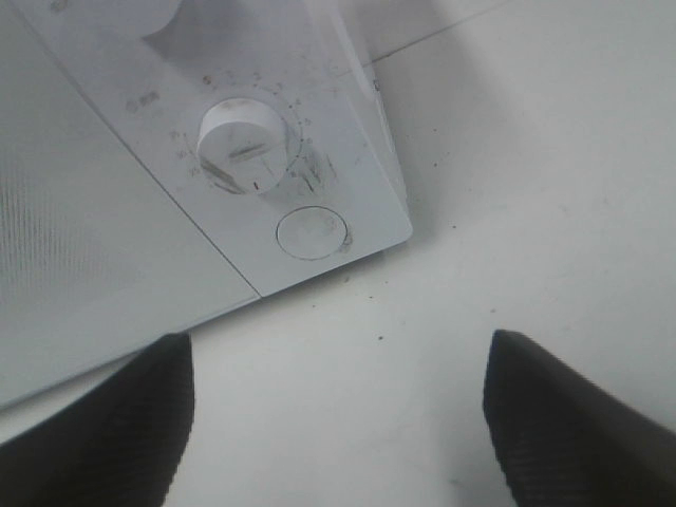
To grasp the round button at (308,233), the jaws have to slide left.
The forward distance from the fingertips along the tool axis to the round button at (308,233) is 14.8 cm.
